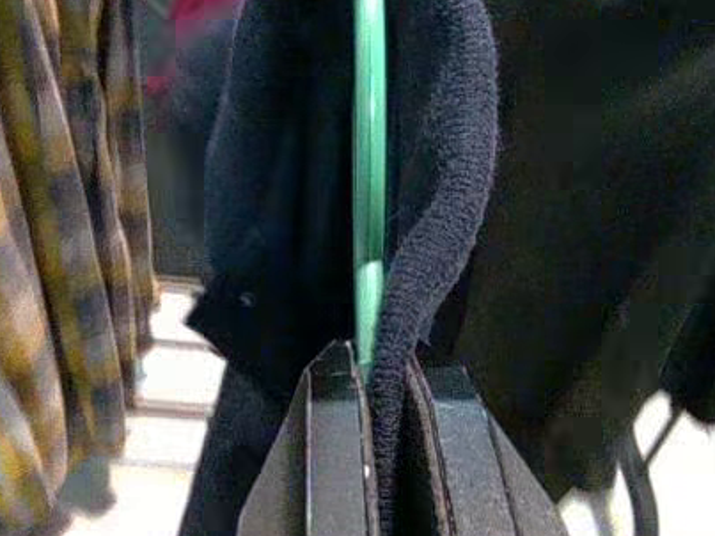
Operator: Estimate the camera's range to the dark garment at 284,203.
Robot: The dark garment at 284,203 sits 5.3 inches from the camera.
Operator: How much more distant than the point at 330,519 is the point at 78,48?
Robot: Taking the point at 330,519 as the reference, the point at 78,48 is farther away by 21.6 inches.
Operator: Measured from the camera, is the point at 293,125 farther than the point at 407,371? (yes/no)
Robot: yes
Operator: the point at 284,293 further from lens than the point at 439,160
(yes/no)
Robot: yes
